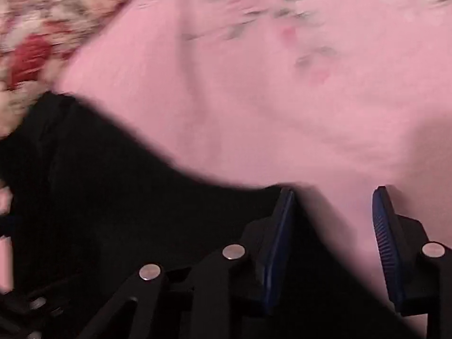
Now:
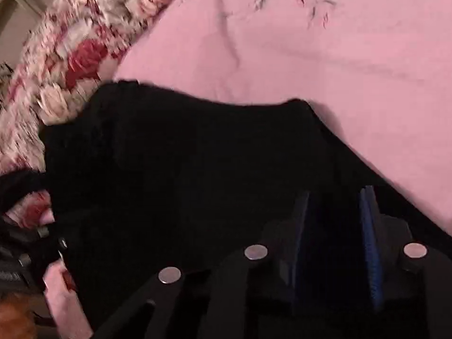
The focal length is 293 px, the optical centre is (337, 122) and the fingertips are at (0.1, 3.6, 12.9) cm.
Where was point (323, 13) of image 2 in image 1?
[317, 62]
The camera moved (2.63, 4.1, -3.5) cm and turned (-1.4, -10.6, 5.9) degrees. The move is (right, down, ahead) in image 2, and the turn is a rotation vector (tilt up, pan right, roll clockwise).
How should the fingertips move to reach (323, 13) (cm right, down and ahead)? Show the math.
In image 1: (317, 62)
Lens distortion: small
Corrected for the turn = (317, 62) rotated by (1.4, 10.6, -5.9) degrees = (365, 54)
Parallax in x = 365 - 323 = 42 px
Pixels from centre = 365 - 337 = 28 px
Depth = (focal length × move right - pixels from centre × move ahead) / parallax = (293 × 2.63 - 28 × (-3.5)) / 42 = (770.59 - (-98)) / 42 = 868.59 / 42 = 20.7 cm
Right of the camera ≈ -1.0 cm
Down from the camera ≈ -8.1 cm
Offset = (right, down, depth) - fingertips = (-1.0, -8.1, 20.7) - (0.1, 3.6, 12.9) = (-1.1, -11.7, 7.8) cm
Between the fingers? no
